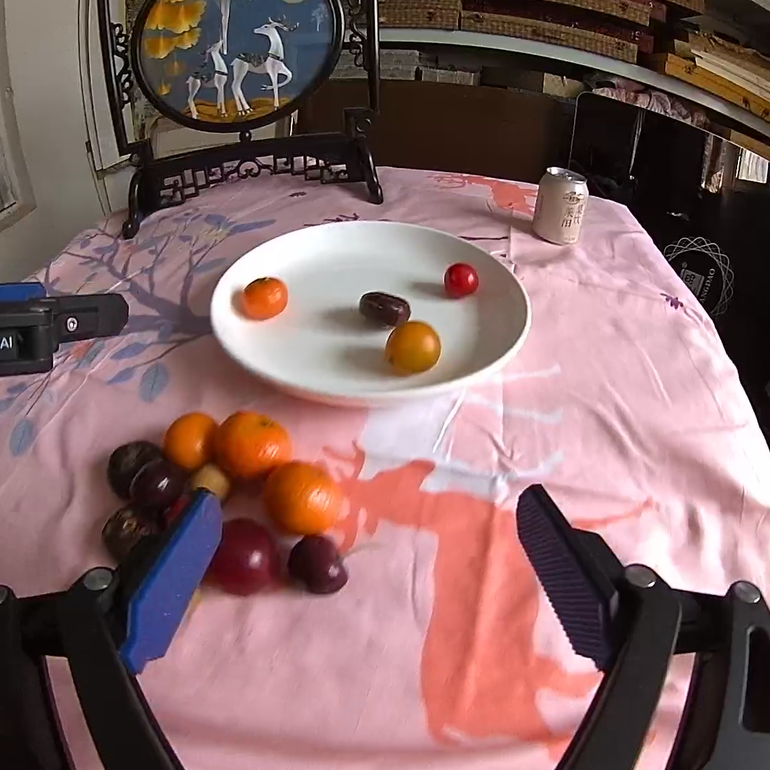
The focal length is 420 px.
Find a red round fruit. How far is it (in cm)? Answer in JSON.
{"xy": [246, 557], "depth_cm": 17.4}
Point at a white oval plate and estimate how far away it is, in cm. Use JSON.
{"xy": [318, 350], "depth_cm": 31.5}
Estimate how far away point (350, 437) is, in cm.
26.3
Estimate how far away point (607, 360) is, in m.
0.311
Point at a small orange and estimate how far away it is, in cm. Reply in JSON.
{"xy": [303, 501], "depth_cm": 19.3}
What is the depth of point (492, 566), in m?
0.197
